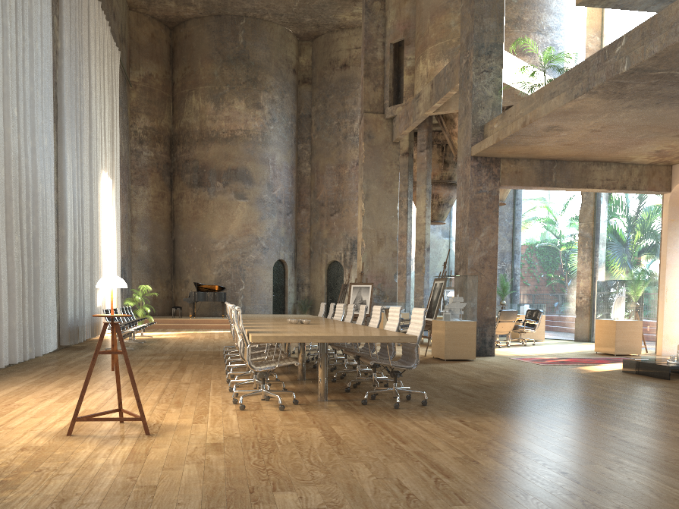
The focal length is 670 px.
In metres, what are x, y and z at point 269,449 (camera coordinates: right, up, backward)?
(-0.51, -1.43, -4.75)

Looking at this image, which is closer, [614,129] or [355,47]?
[614,129]

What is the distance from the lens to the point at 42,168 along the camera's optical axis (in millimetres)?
11779

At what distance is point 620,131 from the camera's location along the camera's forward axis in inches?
443

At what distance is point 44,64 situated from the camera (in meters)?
12.2

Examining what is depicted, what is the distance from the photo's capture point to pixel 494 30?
13.4 metres

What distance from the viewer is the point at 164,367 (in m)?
10.3

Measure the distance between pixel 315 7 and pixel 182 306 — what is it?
12079 millimetres

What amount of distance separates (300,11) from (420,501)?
24.6 meters

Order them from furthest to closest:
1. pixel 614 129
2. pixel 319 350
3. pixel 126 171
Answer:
pixel 126 171
pixel 614 129
pixel 319 350

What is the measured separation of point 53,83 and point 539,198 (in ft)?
103

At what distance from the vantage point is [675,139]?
1175 cm

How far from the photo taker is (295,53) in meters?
28.0

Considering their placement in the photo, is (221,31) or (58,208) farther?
(221,31)

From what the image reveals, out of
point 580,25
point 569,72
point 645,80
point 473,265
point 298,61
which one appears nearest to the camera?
point 645,80

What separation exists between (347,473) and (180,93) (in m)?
24.6

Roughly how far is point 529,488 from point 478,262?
9.47 metres

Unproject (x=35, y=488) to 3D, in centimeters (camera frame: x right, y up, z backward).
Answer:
(-175, -134, -366)

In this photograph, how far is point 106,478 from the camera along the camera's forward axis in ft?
12.8

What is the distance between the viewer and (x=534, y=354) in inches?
537

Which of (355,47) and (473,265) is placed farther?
(355,47)

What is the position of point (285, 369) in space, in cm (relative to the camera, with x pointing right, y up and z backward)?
(-84, -178, -1027)

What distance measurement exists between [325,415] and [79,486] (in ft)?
9.38
